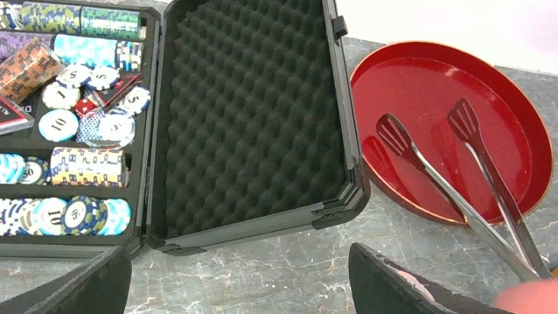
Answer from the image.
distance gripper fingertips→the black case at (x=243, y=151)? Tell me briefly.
About 0.231 metres from the black case at (x=243, y=151).
